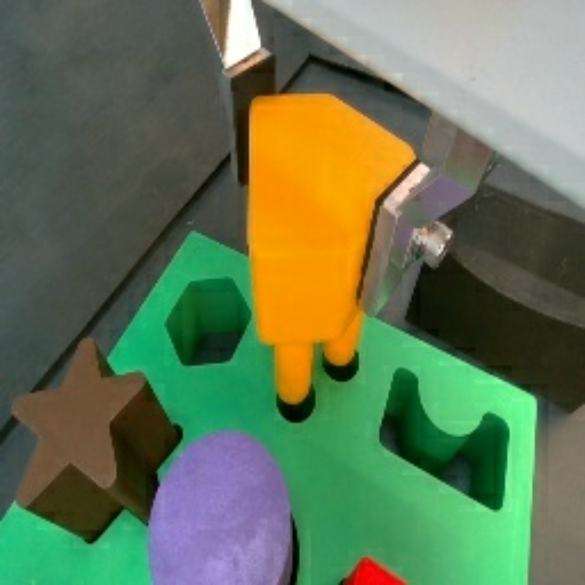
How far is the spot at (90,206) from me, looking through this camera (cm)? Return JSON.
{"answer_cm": 28.2}

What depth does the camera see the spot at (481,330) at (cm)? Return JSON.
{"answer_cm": 24.4}

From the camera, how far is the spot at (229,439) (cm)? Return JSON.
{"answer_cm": 13.5}

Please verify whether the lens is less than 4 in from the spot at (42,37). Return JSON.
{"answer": false}

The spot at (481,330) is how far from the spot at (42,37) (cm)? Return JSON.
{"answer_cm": 35.8}

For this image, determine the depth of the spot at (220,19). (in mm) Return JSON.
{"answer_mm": 133}

